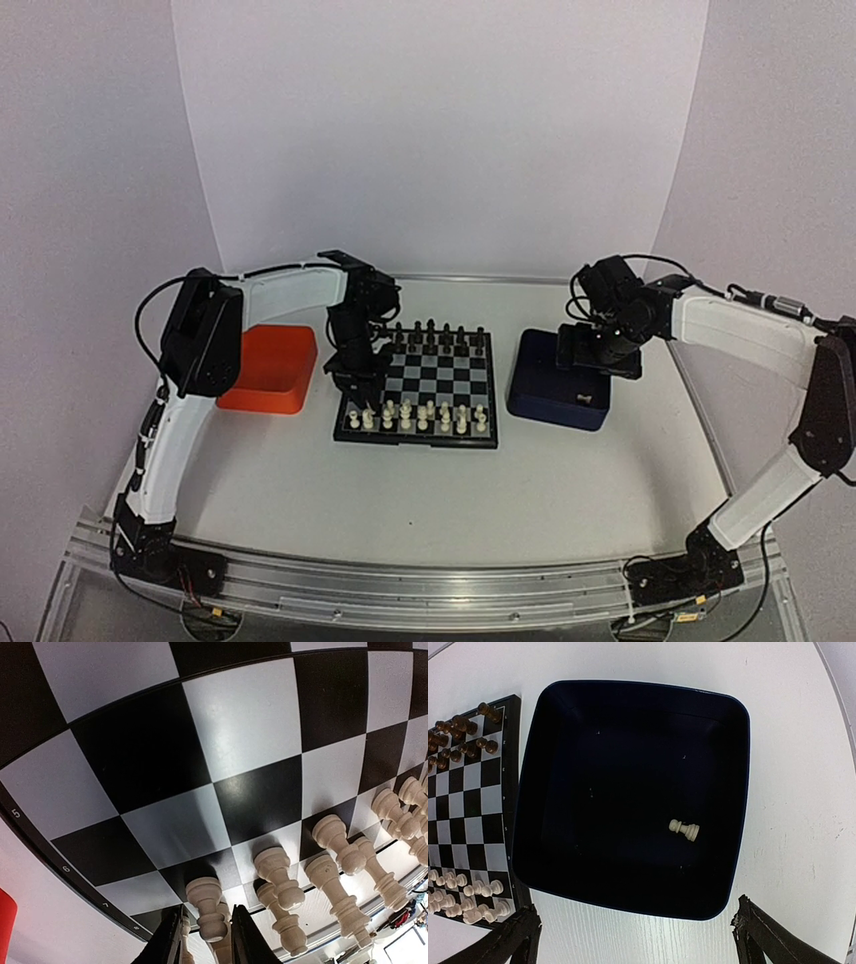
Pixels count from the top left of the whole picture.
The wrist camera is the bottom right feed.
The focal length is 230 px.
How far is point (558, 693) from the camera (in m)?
0.19
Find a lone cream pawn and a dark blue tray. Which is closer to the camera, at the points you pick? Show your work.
Lone cream pawn: pixel (685, 831), depth ~ 20.7 cm
Dark blue tray: pixel (628, 687), depth ~ 17.8 cm
Comparison: 17.8 < 20.7
Answer: dark blue tray
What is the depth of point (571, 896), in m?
0.17
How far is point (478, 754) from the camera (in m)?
0.23
